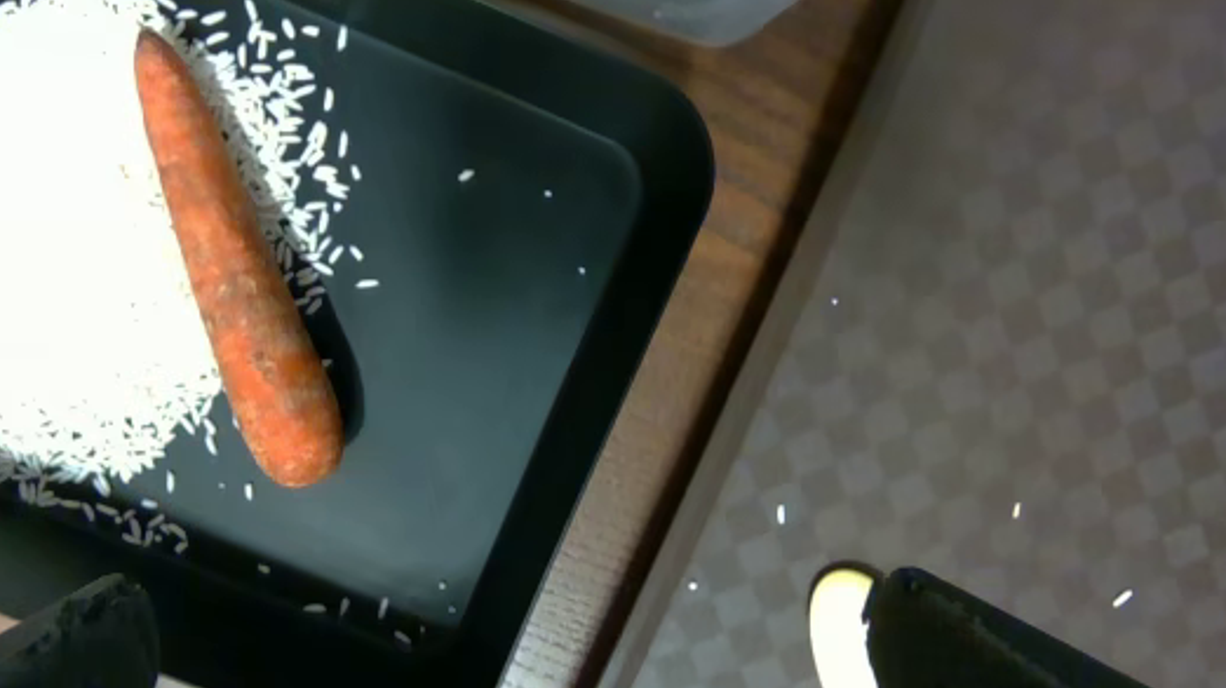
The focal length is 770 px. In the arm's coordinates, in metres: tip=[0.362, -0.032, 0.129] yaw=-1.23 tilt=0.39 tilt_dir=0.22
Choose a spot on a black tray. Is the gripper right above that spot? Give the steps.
Black tray: at (487, 351)
Where the gripper would land: (480, 427)
Offset right in the image ≈ 0.002 m
Offset up in the image ≈ 0.023 m
Image right, in the arm's axes = (cos(yaw), sin(yaw)) = (cos(-1.23), sin(-1.23)) = (0.334, -0.942)
Image up, in the arm's axes = (-sin(yaw), cos(yaw)) = (0.942, 0.334)
Move = offset right × image right + offset up × image up = 0.002 × (0.334, -0.942) + 0.023 × (0.942, 0.334) = (0.022, 0.006) m
Goal = tip + move = (0.362, -0.032) + (0.022, 0.006) = (0.384, -0.026) m
Length of the move = √(0.022² + 0.006²) = 0.023 m
Lined up (within 0.02 m)? 0.023 ≥ 0.02, so no
